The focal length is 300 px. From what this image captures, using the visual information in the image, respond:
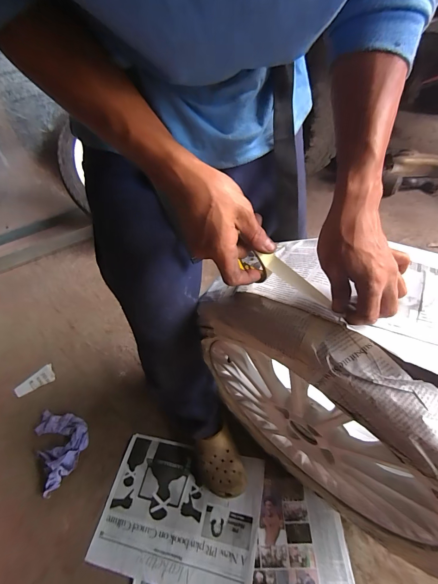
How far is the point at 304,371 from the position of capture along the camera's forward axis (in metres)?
0.338

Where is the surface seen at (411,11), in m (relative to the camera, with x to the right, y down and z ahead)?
(0.154, -0.225, 0.244)

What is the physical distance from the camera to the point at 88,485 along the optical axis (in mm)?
797

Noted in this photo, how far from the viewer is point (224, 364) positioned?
0.607 meters

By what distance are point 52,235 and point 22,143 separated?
0.434 meters

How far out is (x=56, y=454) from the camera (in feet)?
2.758

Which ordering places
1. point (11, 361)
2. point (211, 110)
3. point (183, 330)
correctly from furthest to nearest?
point (11, 361) → point (183, 330) → point (211, 110)

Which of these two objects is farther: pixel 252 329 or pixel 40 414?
pixel 40 414

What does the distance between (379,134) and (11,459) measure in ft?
3.765

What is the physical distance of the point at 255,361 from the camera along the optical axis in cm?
46.8

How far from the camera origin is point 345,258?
27.5 centimetres

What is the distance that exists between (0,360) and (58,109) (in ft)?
3.699

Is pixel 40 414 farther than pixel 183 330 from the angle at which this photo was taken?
Yes

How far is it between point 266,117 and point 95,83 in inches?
8.60

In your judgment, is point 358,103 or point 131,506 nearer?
point 358,103

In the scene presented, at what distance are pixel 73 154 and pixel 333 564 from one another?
62.13 inches

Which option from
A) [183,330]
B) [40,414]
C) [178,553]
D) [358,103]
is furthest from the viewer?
[40,414]

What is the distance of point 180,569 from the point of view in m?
0.659

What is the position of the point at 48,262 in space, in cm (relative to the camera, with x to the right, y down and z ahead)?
(-83.9, -14.5, 149.8)

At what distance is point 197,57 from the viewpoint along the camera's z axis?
23.1 cm

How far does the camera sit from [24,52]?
270mm

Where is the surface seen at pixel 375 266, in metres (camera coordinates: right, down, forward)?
(0.140, -0.023, 0.273)

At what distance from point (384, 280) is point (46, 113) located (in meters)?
1.691
